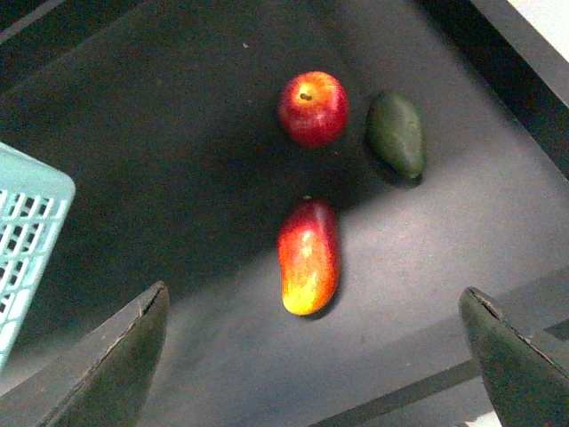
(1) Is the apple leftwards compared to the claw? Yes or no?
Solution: No.
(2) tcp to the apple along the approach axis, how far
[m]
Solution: 0.305 m.
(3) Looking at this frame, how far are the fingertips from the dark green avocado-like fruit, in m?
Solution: 0.302 m.
